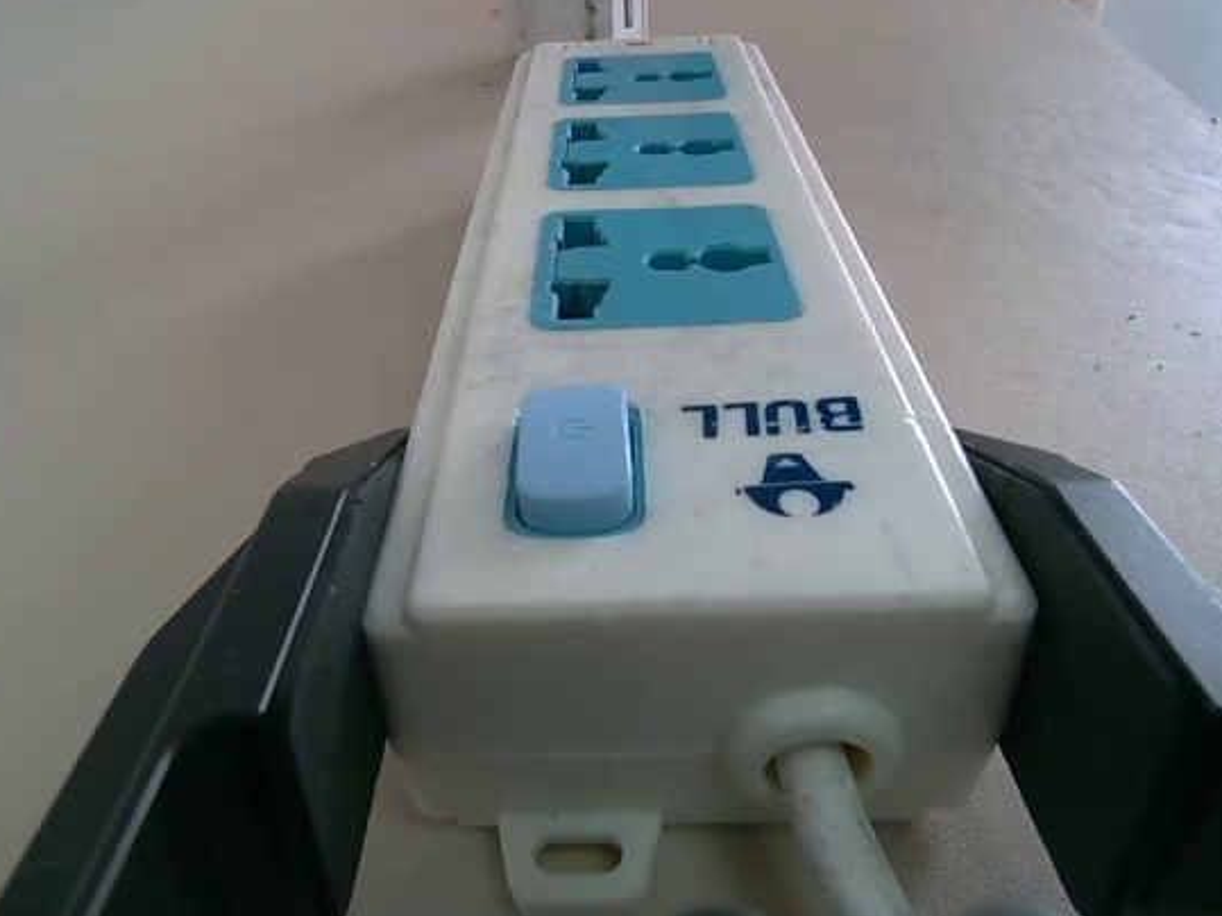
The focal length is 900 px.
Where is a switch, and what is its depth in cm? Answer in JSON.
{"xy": [572, 440], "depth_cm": 8.3}
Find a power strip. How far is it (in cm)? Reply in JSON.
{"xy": [692, 547], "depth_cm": 7.7}
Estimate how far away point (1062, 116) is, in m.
0.249
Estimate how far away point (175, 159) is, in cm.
25.4
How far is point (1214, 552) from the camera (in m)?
0.118
